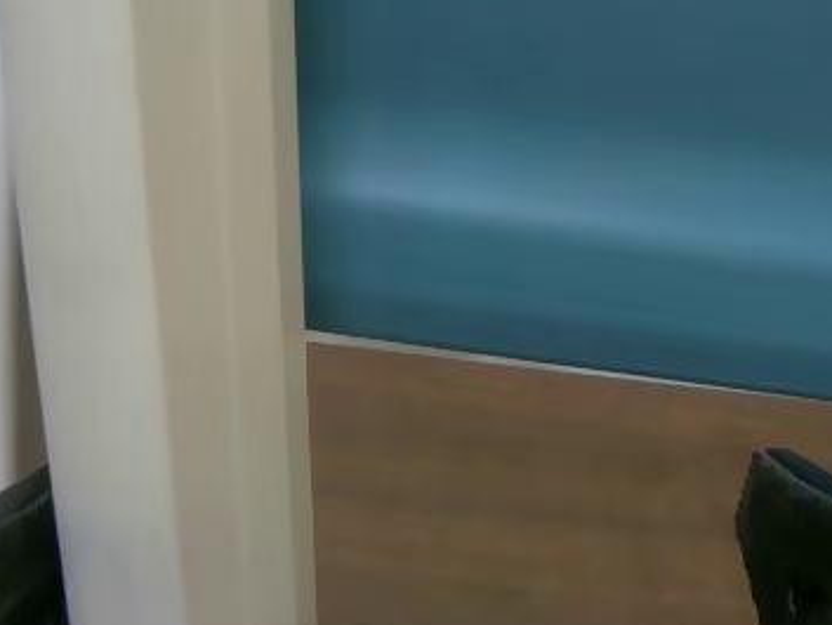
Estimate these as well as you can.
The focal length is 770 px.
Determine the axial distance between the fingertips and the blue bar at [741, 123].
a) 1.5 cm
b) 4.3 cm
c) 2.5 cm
c) 2.5 cm
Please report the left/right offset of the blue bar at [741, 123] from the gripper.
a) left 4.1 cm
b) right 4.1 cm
b) right 4.1 cm
